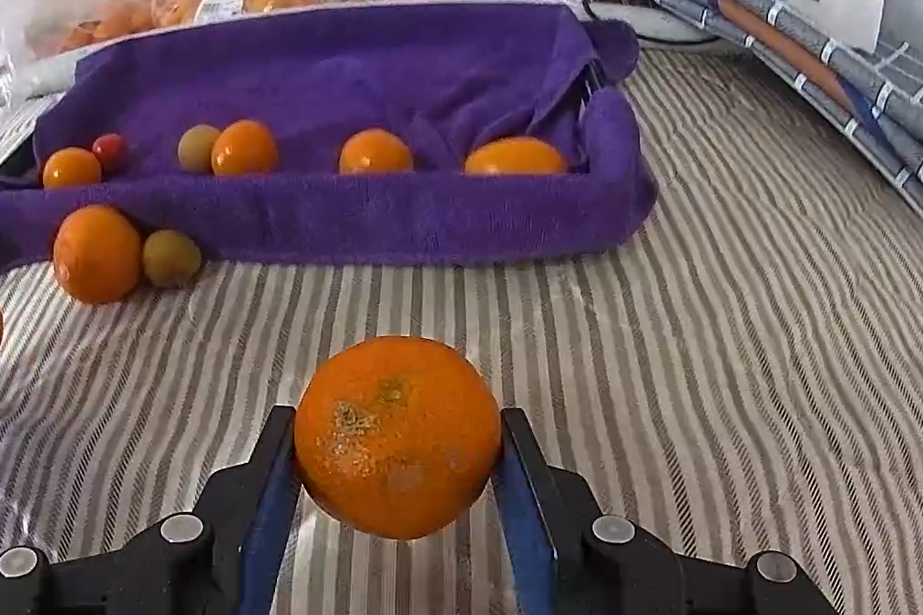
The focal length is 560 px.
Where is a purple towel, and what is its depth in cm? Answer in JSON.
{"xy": [449, 76], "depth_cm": 31.5}
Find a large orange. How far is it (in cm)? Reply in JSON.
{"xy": [398, 425], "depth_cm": 9.8}
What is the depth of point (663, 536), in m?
0.134
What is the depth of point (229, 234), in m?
0.223
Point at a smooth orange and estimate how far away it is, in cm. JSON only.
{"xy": [95, 249], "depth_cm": 20.3}
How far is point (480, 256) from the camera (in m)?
0.210
